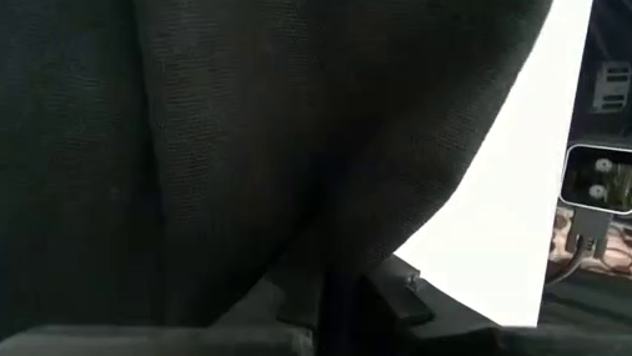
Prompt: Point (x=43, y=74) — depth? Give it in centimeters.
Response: Point (x=43, y=74) lies at roughly 8 cm from the camera.

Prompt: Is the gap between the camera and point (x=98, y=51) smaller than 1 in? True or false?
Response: False

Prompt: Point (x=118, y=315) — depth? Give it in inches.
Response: The camera sees point (x=118, y=315) at a depth of 4 in.

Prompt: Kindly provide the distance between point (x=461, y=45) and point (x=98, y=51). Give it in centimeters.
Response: The distance of point (x=461, y=45) from point (x=98, y=51) is about 8 cm.

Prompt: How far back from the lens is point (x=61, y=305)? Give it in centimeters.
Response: In this image, the depth of point (x=61, y=305) is roughly 9 cm.

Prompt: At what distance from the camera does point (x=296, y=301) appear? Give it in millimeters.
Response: Point (x=296, y=301) appears at a camera distance of 65 mm.

